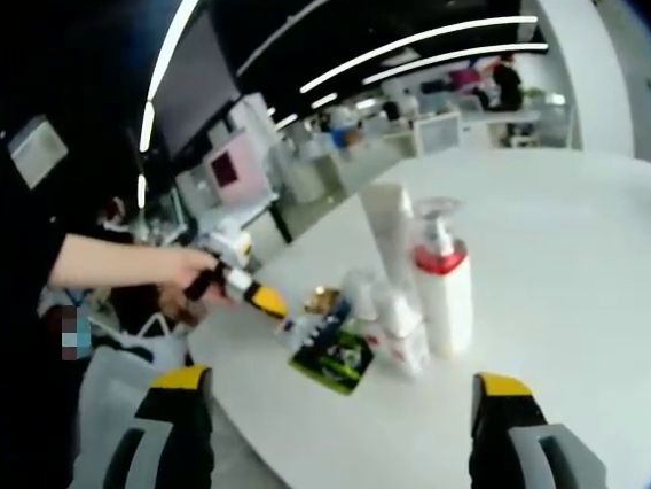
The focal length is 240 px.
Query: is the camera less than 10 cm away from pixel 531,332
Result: no
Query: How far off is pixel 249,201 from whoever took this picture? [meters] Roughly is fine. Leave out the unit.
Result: 0.79
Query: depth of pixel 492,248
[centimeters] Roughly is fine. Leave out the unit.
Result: 33
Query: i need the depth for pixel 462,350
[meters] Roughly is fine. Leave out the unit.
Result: 0.21
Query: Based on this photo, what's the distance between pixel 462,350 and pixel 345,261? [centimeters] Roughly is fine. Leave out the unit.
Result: 31
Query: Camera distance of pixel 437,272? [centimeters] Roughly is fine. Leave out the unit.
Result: 17
